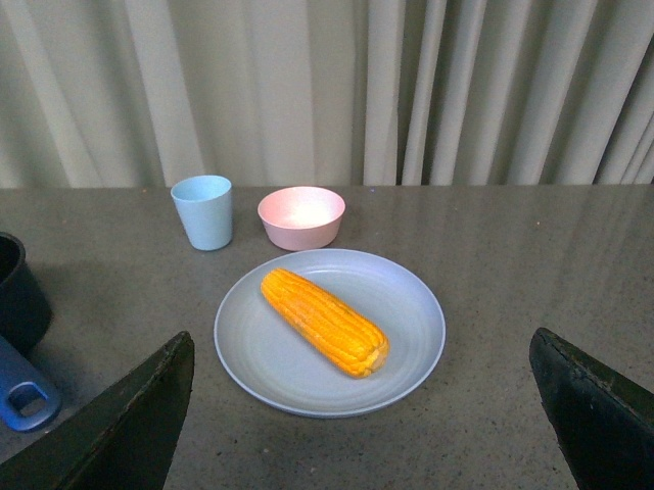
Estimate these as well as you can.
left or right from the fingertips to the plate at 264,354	left
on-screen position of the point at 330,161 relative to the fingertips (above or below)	above
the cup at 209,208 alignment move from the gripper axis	15 cm to the left and 14 cm down
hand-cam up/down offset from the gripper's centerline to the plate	21 cm down
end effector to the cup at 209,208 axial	39 cm
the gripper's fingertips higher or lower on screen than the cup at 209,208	lower
